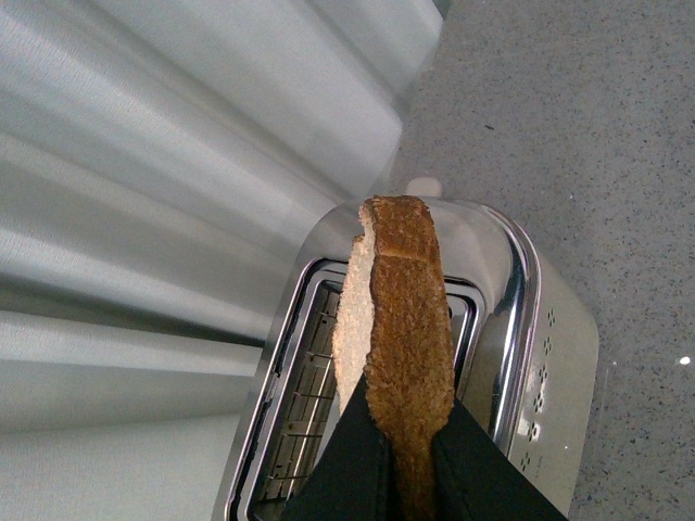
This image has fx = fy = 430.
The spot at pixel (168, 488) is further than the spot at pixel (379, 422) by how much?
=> 10.1 inches.
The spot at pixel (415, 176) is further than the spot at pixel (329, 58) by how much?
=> 2.8 inches.
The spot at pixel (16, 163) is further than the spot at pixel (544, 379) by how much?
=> 2.6 inches.
